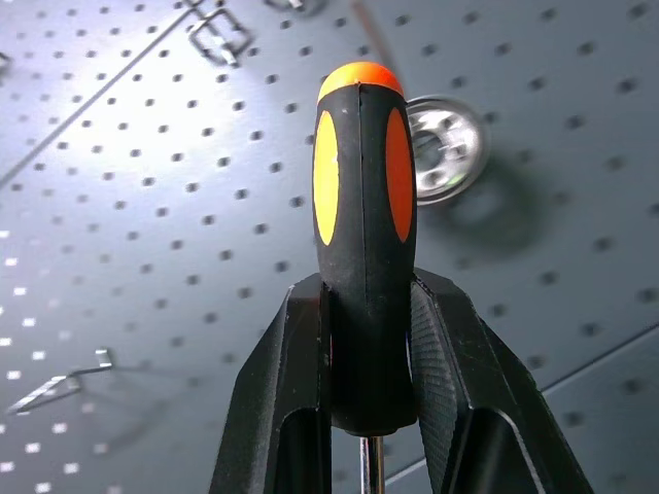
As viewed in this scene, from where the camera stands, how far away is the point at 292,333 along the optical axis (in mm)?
73

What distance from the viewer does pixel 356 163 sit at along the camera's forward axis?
0.09 m

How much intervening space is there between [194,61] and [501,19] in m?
0.18

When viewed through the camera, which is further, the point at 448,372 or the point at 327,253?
the point at 327,253

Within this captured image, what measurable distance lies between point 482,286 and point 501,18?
0.13 m

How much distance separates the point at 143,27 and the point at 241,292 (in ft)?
0.66

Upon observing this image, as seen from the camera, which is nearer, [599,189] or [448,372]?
[448,372]

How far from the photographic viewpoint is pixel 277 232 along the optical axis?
21.6 centimetres

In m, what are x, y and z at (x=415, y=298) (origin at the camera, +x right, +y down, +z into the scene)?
(0.018, 0.011, 0.085)

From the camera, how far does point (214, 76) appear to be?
9.77 inches

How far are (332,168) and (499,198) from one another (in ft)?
0.38

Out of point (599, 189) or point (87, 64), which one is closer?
point (599, 189)

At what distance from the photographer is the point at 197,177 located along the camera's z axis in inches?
9.36

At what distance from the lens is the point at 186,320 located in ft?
0.73

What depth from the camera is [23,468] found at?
0.782ft

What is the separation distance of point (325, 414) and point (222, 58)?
243 millimetres

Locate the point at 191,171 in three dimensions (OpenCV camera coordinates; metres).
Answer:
(-0.081, -0.045, 0.240)

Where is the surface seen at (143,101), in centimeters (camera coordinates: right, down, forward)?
(-12.0, -9.5, 26.2)

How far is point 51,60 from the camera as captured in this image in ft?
0.97

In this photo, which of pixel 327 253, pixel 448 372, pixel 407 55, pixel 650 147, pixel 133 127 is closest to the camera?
pixel 448 372

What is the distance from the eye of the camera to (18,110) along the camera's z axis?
29.7 cm

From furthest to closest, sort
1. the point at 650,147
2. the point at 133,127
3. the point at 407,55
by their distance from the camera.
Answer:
the point at 133,127 → the point at 407,55 → the point at 650,147

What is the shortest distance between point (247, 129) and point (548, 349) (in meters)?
0.19
